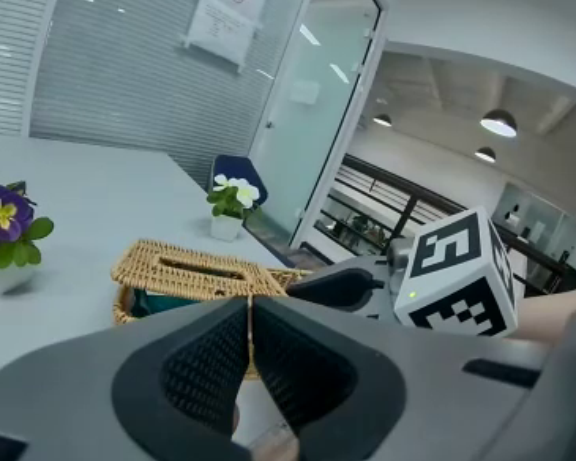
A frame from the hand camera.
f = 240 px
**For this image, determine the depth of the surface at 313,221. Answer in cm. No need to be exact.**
232

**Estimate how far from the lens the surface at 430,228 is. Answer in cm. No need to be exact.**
20

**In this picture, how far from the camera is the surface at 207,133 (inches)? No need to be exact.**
42

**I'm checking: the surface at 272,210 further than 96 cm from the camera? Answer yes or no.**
yes

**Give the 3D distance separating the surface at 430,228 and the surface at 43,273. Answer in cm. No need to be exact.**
47

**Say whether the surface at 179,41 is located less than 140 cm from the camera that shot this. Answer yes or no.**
yes

